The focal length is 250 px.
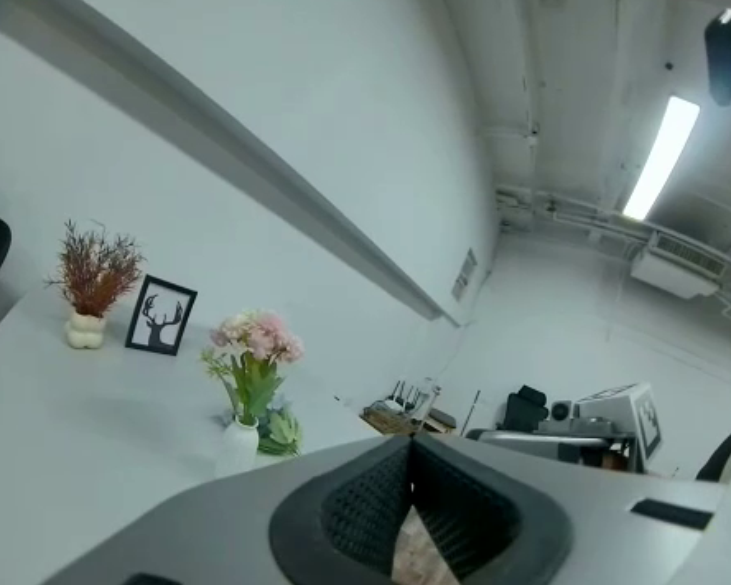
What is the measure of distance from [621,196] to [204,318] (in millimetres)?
3422

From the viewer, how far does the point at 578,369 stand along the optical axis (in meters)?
2.087

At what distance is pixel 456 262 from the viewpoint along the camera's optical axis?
2.307 meters

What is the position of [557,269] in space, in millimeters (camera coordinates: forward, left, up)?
(2627, -2448, 358)

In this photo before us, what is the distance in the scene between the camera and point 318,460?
78 millimetres

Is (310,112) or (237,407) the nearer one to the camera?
(237,407)

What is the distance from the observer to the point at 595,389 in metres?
1.907

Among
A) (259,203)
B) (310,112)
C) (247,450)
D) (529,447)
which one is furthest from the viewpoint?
(259,203)

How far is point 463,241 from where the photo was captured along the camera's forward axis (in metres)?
2.282

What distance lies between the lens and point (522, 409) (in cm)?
212.2

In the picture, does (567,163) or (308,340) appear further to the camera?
(567,163)

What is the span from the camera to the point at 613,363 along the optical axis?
189.9cm

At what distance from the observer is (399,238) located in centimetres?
154.7

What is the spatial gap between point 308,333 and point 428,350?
166.5 cm

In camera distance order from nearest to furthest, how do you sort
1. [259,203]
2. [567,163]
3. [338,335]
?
[259,203] < [338,335] < [567,163]

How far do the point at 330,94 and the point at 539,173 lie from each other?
7.608 ft

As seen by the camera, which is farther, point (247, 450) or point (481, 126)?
point (481, 126)

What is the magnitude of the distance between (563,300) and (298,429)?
3234 millimetres

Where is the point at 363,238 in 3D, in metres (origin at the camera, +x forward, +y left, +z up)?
(1.412, 0.017, 0.308)

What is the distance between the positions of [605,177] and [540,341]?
193.8 cm

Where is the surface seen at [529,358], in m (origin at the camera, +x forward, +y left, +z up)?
(2.421, -1.896, -0.753)

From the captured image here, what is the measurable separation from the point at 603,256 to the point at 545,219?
955 millimetres

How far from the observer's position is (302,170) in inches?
37.98
